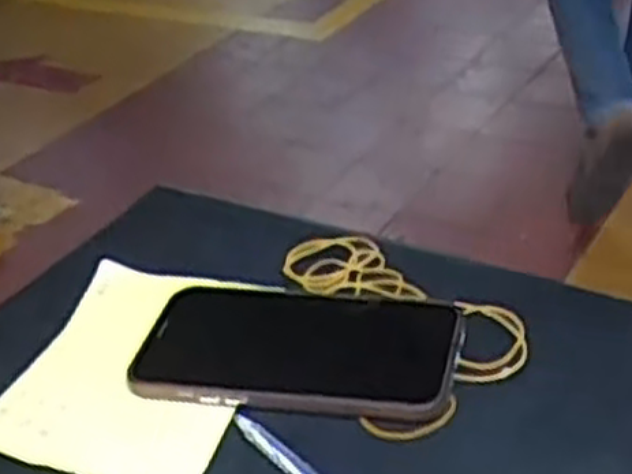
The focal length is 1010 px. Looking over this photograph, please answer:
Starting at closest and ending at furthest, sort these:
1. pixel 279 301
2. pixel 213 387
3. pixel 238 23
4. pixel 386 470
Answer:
pixel 386 470, pixel 213 387, pixel 279 301, pixel 238 23

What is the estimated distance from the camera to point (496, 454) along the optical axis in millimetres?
444

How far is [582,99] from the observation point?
1887 millimetres

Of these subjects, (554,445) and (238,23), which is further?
(238,23)

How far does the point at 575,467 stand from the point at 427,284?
0.14 metres

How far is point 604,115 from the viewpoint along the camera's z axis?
196.9 cm

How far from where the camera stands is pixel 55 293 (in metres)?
0.56

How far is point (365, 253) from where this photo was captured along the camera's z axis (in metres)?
0.57

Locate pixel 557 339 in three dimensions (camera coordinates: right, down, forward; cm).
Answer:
(11.9, 5.1, 49.0)

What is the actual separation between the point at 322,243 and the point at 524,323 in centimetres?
13.4

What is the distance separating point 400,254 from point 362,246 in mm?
26

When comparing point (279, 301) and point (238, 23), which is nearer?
point (279, 301)

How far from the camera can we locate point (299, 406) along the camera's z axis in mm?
477

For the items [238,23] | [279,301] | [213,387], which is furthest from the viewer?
[238,23]

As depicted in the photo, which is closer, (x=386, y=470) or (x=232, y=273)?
(x=386, y=470)

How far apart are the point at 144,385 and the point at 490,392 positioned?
167 millimetres

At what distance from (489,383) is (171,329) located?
0.16m

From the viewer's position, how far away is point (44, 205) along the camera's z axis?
6.924ft

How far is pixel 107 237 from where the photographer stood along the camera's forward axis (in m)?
0.59

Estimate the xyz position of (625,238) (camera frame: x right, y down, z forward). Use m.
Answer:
(0.557, 0.003, 1.776)

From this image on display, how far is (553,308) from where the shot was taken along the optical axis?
50.5 cm

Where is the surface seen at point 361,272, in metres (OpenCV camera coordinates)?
(0.025, 0.019, 0.550)

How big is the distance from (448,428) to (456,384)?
26 millimetres
